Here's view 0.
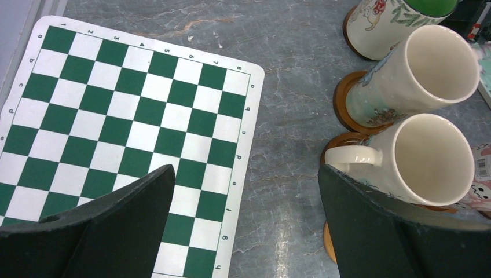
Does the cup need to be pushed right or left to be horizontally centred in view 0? Left
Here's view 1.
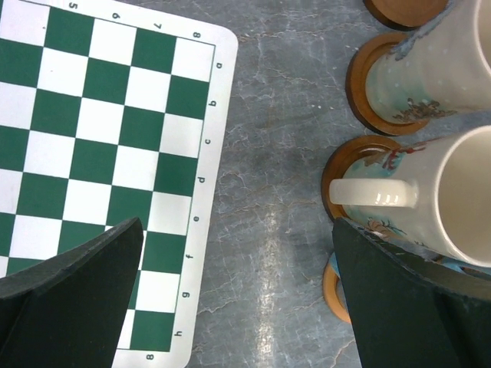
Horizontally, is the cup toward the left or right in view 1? Right
